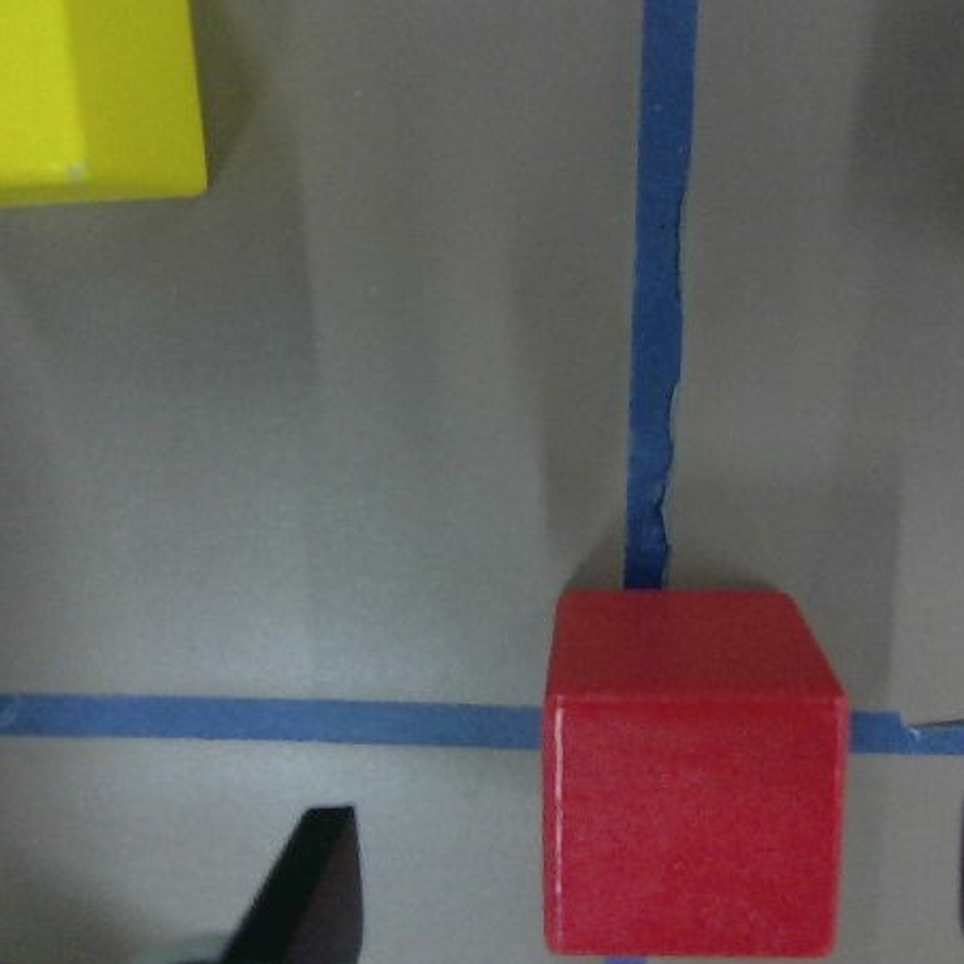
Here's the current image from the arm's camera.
Prompt: Calculate the gripper-frame translation, excluding approach, that aligns the gripper with the red block @ x=696, y=719. Give it in centimetres. A rough figure will do. Spell it out.
Response: one centimetre right, then two centimetres up

Prompt: what's the in-plane offset to the yellow block @ x=43, y=65 from the tool tip's line
Give it in centimetres. A rough figure will do. Spell it out.
Response: nine centimetres left, then twelve centimetres up

